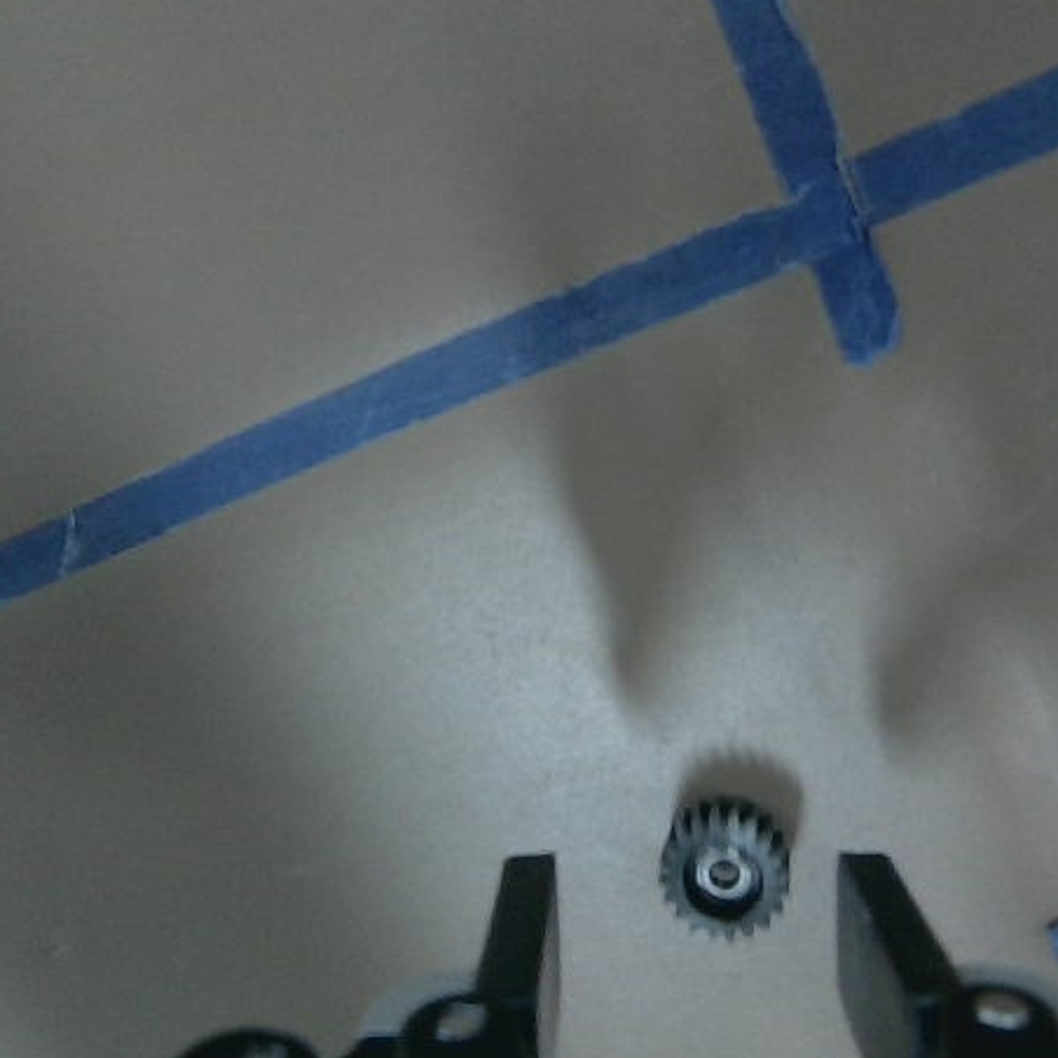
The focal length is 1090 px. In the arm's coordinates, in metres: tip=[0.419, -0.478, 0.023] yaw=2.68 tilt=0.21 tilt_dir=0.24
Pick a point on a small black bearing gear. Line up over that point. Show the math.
Small black bearing gear: pixel (722, 876)
Going straight down, the gripper lands at: (711, 821)
Gap right in the image ≈ 0.002 m
Gap up in the image ≈ -0.010 m
Image right, in the arm's axes = (cos(yaw), sin(yaw)) = (cos(2.68), sin(2.68)) = (-0.895, 0.445)
Image up, in the arm's axes = (-sin(yaw), cos(yaw)) = (-0.445, -0.895)
Move = gap right × image right + gap up × image up = 0.002 × (-0.895, 0.445) + (-0.010) × (-0.445, -0.895) = (0.003, 0.010) m
Goal = tip + move = (0.419, -0.478) + (0.003, 0.010) = (0.422, -0.468) m
Distance to move = √(0.003² + 0.010²) = 0.010 m
Lined up to begin with (within 0.02 m)? 0.010 < 0.02, so yes
